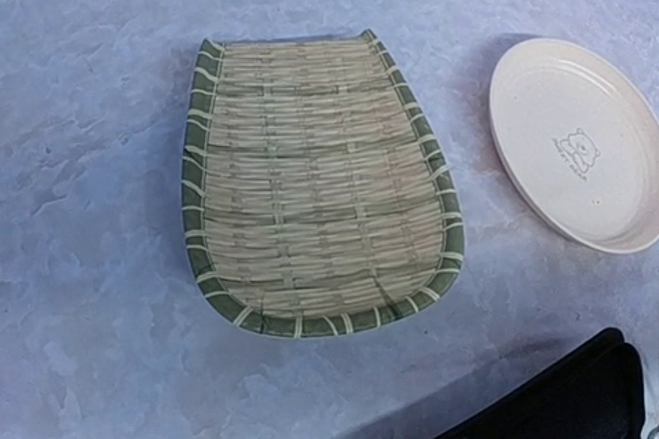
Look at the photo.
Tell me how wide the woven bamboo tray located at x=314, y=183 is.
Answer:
17 cm
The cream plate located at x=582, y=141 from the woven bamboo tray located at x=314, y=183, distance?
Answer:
24 cm
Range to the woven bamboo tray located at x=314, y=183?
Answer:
32 cm
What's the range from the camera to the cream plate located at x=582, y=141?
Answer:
37 cm
